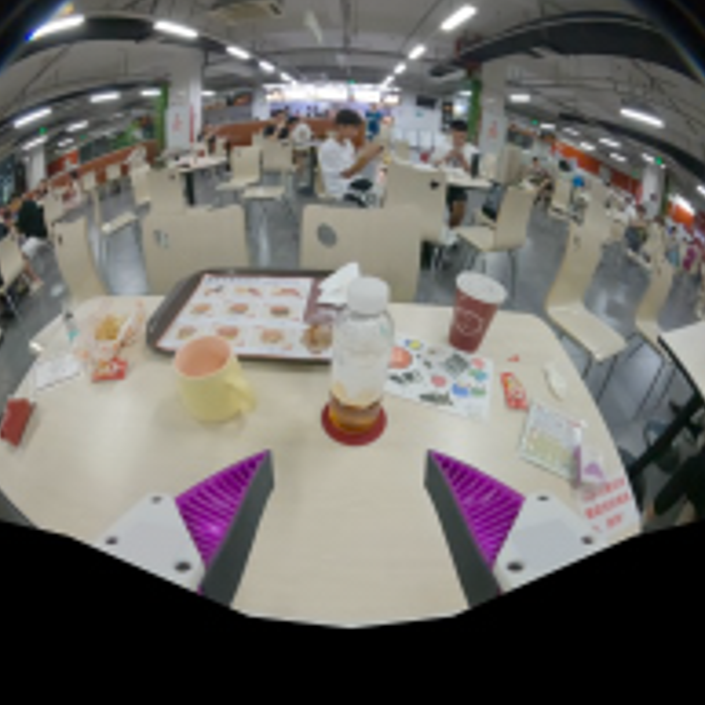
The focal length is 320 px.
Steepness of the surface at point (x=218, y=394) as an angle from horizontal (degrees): 84
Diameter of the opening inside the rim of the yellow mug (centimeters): 7.7
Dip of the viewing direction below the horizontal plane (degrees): 42
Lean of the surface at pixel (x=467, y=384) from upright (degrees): 88
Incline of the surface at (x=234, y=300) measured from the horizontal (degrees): 3
